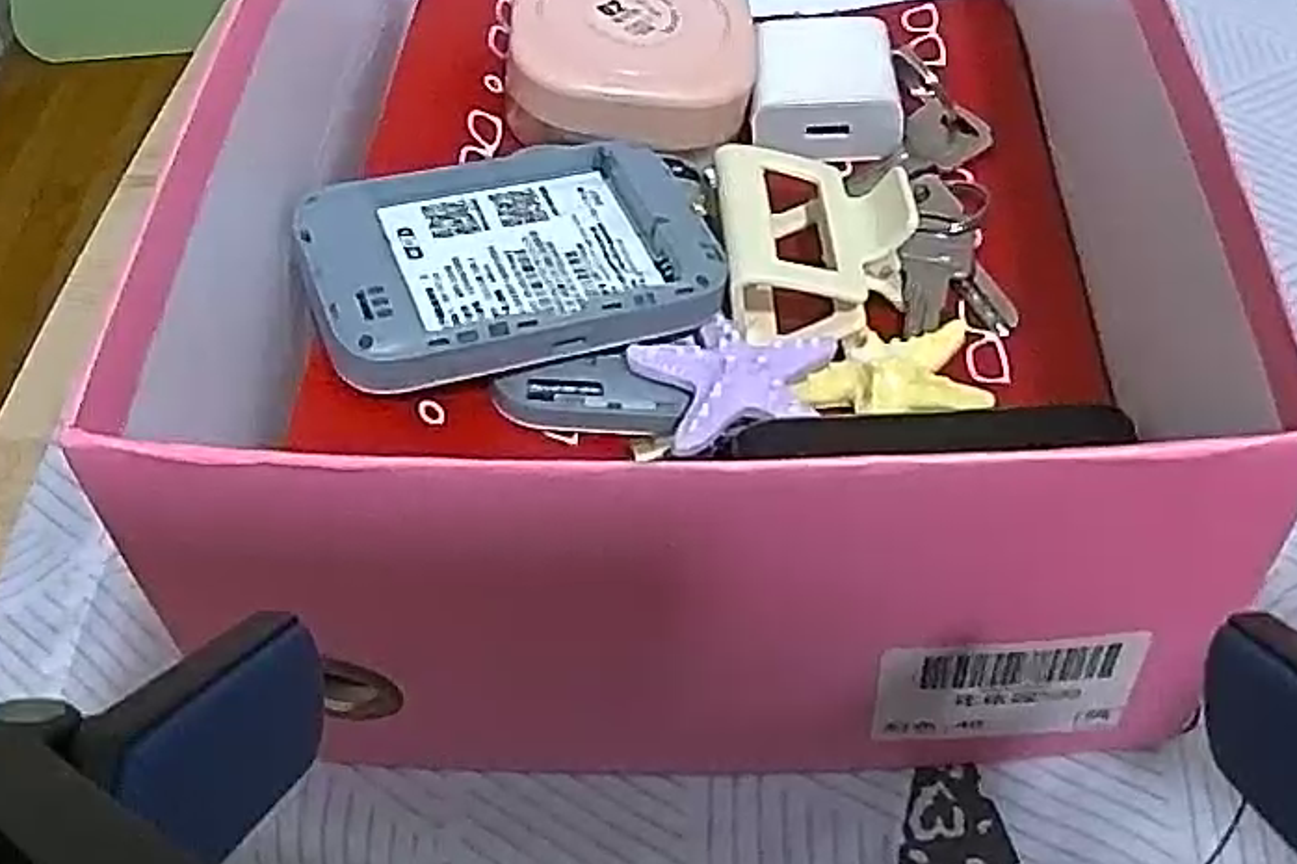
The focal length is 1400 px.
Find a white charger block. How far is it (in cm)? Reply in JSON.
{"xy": [827, 86], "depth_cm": 40.8}
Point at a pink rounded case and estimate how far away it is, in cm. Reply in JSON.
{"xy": [632, 45], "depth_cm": 40.5}
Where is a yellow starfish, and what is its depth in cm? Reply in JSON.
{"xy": [898, 374], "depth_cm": 33.7}
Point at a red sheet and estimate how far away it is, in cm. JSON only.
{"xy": [1019, 197], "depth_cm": 39.5}
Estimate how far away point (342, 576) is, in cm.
22.7
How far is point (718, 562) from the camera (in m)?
0.222
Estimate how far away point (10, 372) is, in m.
1.293
